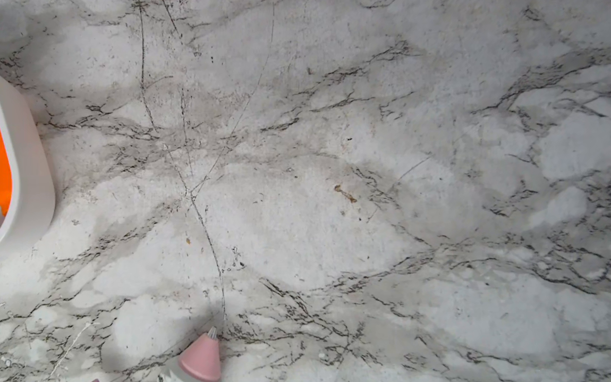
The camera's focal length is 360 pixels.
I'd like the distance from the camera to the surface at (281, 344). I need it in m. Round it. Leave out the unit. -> 0.26
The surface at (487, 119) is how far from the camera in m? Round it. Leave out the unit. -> 0.30
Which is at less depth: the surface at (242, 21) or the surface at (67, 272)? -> surface at (67, 272)
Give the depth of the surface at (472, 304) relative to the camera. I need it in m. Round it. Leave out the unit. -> 0.28
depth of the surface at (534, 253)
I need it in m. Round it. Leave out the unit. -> 0.29
